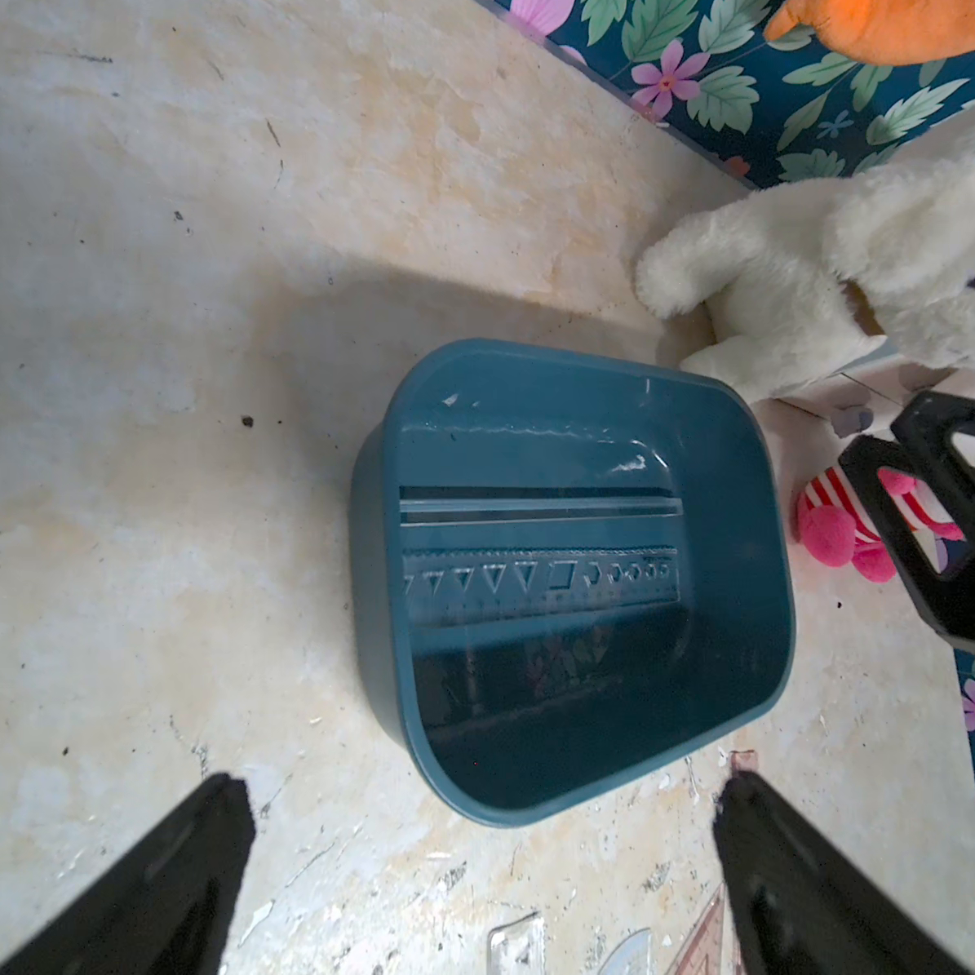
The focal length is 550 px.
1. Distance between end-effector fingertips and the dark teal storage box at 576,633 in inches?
8.1 inches
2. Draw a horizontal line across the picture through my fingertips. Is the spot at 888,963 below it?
yes
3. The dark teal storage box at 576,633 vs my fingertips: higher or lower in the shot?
higher
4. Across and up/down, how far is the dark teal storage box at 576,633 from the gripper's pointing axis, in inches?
1.7 inches to the right; 4.4 inches down
